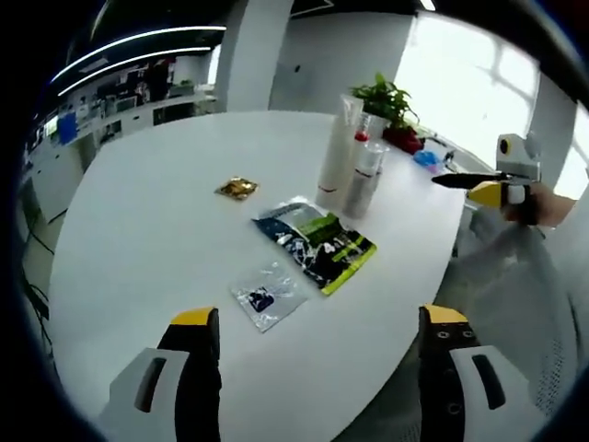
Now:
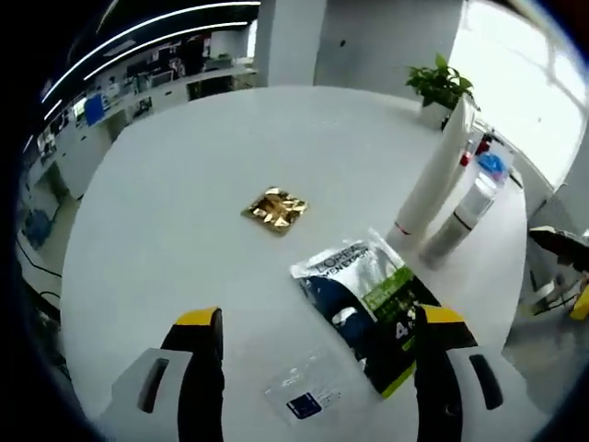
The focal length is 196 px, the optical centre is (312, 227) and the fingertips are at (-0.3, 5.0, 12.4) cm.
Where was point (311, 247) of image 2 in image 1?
[262, 205]
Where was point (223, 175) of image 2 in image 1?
[198, 172]
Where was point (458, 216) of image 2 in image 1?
[357, 170]
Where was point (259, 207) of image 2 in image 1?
[226, 188]
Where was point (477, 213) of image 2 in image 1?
[371, 165]
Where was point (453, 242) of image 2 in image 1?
[361, 188]
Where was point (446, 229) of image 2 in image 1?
[353, 181]
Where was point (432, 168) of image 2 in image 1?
[333, 142]
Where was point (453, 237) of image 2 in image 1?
[359, 184]
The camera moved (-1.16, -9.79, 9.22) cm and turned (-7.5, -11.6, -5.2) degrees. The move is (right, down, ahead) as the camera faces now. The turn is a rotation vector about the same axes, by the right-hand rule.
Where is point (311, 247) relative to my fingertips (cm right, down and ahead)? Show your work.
In image 1: (262, 205)
Lens distortion: small
With the camera's turn undone = (262, 205) rotated by (7.5, 11.6, 5.2) degrees = (305, 177)
Shift in y = 177 - 247 = -70 px
Pixels from centre = 177 - 227 = -50 px
Depth = (focal length · move down - pixels from centre · move ahead) / shift = (196 · (-9.79) - (-50) · 9.22) / (-70) = (-1918.84 - (-461)) / (-70) = -1457.84 / (-70) = 20.8 cm
Right of the camera = (x - centre x) · depth / focal length = (311 - 312) · 20.8 / 196 = -0.1 cm
Down from the camera = (y - centre y) · depth / focal length = (247 - 227) · 20.8 / 196 = 2.1 cm
From the fingertips = (right, down, depth) - fingertips = (-0.1, 2.1, 20.8) - (-0.3, 5.0, 12.4) = (0.2, -2.9, 8.4) cm
Between the fingers? no
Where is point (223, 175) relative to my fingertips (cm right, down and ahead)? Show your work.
In image 1: (198, 172)
Lens distortion: too large to triangulate
Depth by eye ≈ 27.0 cm
Right of the camera ≈ -13.8 cm
Down from the camera ≈ -7.9 cm
From the fingertips = (right, down, depth) - fingertips = (-13.8, -7.9, 27.0) - (-0.3, 5.0, 12.4) = (-13.5, -12.9, 14.6) cm
Between the fingers? no
